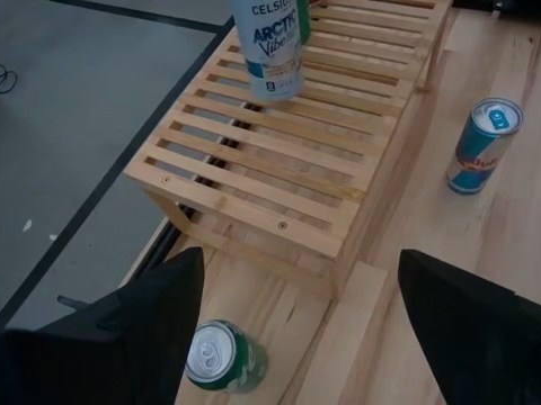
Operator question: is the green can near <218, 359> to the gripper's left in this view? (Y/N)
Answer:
Y
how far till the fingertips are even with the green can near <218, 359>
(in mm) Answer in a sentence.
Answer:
That'd be 169 millimetres.
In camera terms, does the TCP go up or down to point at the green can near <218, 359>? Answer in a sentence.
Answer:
Go down.
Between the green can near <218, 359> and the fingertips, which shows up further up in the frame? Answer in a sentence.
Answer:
The fingertips are further up in the frame.
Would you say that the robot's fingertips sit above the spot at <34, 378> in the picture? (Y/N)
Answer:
Y.
